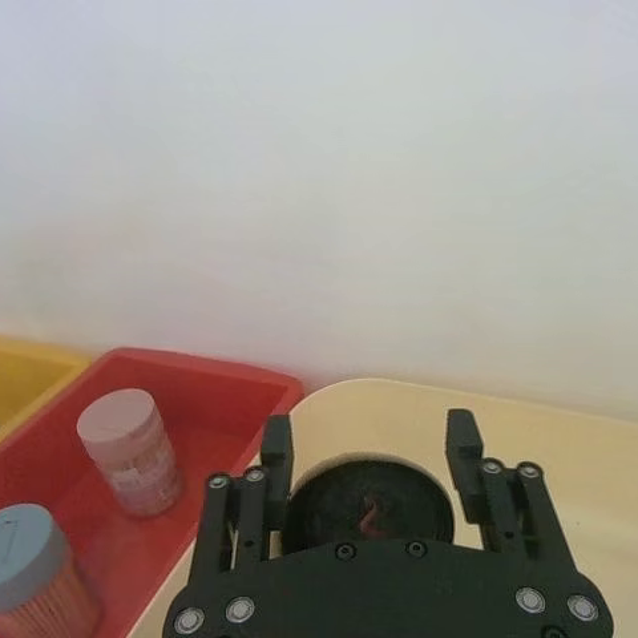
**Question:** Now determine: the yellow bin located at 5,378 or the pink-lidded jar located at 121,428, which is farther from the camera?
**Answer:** Farther: the yellow bin

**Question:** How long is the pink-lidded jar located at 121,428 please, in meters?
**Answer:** 0.091 meters.

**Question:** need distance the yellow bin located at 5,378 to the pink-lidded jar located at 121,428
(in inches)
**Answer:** Straight line: 8.3 inches.

